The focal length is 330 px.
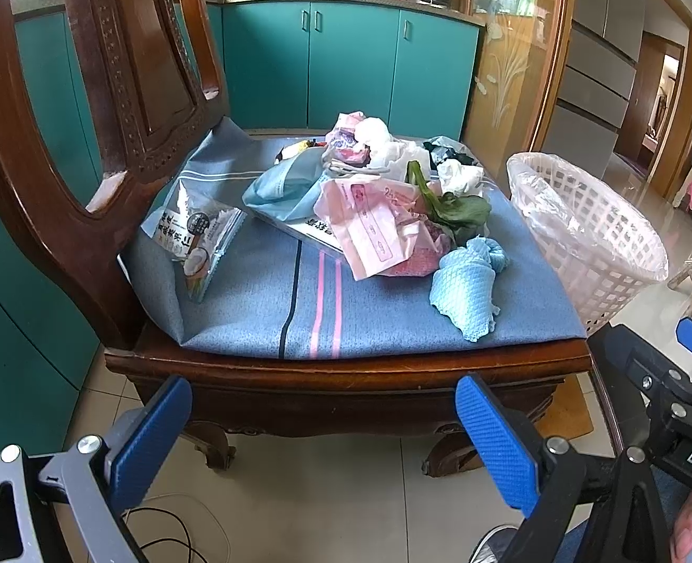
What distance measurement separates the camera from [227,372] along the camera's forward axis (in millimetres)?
204

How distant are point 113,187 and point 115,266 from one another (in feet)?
0.199

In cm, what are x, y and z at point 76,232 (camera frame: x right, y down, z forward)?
(-15.9, -3.0, 14.2)

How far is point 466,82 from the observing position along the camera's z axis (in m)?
1.369

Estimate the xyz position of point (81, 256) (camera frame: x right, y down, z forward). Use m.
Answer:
(-0.159, -0.016, 0.147)

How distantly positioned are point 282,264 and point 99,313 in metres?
0.154

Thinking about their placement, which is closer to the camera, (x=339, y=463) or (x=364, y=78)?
(x=339, y=463)

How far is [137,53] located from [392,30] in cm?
145.5

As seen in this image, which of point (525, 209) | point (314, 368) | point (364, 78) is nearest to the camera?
point (314, 368)

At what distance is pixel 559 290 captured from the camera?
0.271m

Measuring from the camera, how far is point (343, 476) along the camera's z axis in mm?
507

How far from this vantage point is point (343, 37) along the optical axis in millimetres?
1203

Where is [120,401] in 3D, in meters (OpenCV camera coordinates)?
(-0.468, 0.253, 0.524)

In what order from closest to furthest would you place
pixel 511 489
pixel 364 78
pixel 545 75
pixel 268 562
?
pixel 511 489, pixel 268 562, pixel 545 75, pixel 364 78

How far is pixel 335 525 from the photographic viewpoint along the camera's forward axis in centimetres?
44.1

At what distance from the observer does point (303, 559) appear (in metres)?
0.389

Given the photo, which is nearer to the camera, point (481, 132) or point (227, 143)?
point (227, 143)

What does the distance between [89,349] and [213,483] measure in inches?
16.23

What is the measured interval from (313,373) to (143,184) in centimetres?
20.0

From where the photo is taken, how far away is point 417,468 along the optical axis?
0.527m

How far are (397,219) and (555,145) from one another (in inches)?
70.63

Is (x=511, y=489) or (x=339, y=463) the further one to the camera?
(x=339, y=463)

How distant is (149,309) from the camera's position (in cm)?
20.0
